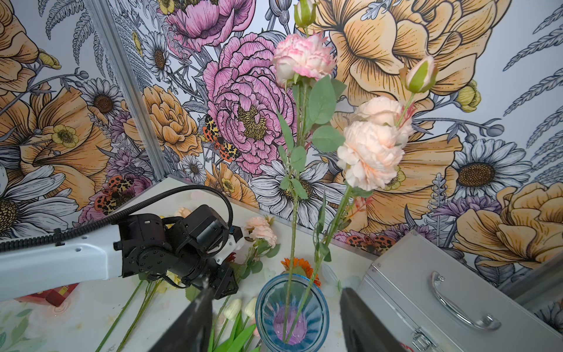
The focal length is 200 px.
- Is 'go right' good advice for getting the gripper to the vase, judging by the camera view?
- yes
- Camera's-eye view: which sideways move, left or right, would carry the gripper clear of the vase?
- left
